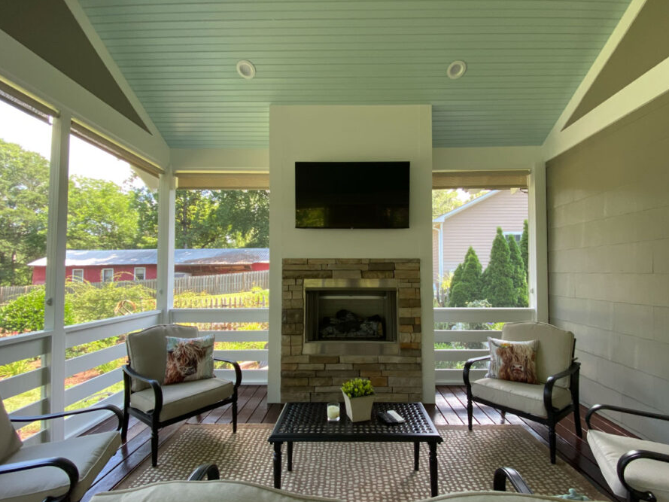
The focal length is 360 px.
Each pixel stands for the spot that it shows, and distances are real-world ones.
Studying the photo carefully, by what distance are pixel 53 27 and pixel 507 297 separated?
4932 millimetres

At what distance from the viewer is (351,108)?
3.74 meters

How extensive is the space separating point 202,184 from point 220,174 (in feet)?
0.81

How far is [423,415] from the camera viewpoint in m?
2.32

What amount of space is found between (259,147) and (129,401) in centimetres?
294

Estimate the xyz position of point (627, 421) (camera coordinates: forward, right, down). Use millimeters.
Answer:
(2803, 2398, 1395)

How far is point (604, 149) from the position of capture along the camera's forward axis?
10.7 feet

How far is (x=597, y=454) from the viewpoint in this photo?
185 centimetres

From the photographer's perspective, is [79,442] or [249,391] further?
[249,391]

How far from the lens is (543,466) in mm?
2346

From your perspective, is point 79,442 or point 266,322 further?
point 266,322

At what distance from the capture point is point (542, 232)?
13.5ft

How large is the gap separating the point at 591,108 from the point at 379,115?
2013 millimetres

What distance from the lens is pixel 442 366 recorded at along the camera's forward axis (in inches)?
168

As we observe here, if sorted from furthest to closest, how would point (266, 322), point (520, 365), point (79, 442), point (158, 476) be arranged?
point (266, 322) → point (520, 365) → point (158, 476) → point (79, 442)

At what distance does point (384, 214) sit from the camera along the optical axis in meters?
3.61

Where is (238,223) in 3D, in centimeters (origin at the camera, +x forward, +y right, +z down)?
(447, -116, -33)

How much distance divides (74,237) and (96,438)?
5.93 ft

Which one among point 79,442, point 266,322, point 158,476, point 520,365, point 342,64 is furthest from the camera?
point 266,322

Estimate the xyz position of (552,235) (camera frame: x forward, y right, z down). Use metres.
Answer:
(4.03, 2.50, -0.17)

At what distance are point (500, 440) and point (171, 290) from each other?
12.4 ft

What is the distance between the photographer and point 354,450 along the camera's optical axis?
8.61 feet

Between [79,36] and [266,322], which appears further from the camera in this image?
[266,322]
